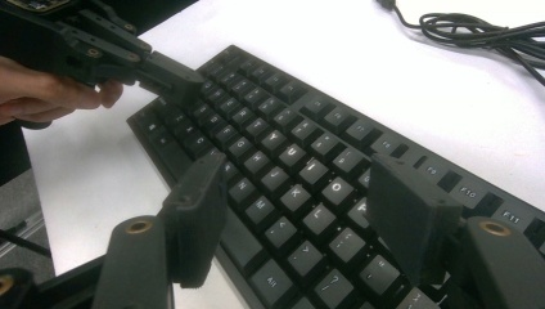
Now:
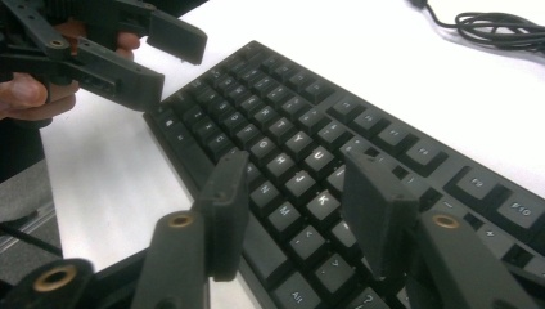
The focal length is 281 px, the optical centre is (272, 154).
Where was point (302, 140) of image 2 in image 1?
[277, 139]
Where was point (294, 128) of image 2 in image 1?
[270, 127]
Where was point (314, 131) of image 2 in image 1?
[287, 130]
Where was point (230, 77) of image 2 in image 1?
[210, 81]
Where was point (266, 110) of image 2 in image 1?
[244, 111]
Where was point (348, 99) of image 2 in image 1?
[319, 98]
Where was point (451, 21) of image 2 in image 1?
[416, 22]
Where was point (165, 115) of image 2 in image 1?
[148, 119]
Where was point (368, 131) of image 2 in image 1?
[337, 128]
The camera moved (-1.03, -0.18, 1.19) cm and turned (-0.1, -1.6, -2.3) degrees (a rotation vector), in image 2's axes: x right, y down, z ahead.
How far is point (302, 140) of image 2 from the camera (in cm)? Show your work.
Match in image 1: (277, 139)
Lens distortion: small
Without the rotation = (277, 139) rotated by (0.1, 1.6, 2.3) degrees = (285, 139)
Shift in x = 285 − 302 = -17 px
Pixels from centre = 285 − 272 = 13 px
Depth = (focal length × move right − pixels from centre × move ahead) / shift = (281 × (-1.03) − 13 × 1.19) / (-17) = (-289.43 − 15.47) / (-17) = -304.9 / (-17) = 17.9 cm
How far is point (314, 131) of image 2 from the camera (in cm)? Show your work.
Match in image 1: (287, 130)
Lens distortion: small
Without the rotation = (287, 130) rotated by (0.1, 1.6, 2.3) degrees = (296, 130)
Shift in x = 296 − 314 = -18 px
Pixels from centre = 296 − 272 = 24 px
Depth = (focal length × move right − pixels from centre × move ahead) / shift = (281 × (-1.03) − 24 × 1.19) / (-18) = (-289.43 − 28.56) / (-18) = -317.99 / (-18) = 17.7 cm
